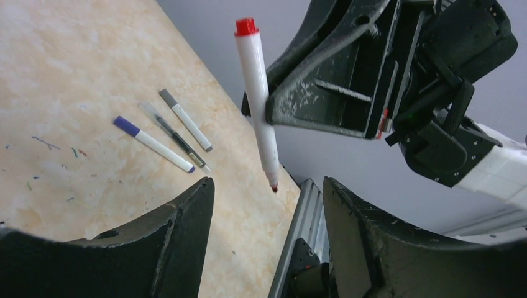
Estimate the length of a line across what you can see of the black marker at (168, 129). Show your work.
True size ≈ 14.0 cm
Edges: (142, 103), (209, 170)
Size in pixels = √((209 − 142)² + (170 − 103)²) = 95 px
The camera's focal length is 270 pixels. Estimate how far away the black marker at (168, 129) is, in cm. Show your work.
Depth = focal length × true size ÷ size in pixels = 270 × 14.0 ÷ 95 = 39.8 cm
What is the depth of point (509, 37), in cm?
20.2
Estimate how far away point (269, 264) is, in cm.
43.2
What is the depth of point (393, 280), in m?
0.064
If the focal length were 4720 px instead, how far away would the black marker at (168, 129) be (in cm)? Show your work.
Depth = focal length × true size ÷ size in pixels = 4720 × 14.0 ÷ 95 = 695.6 cm
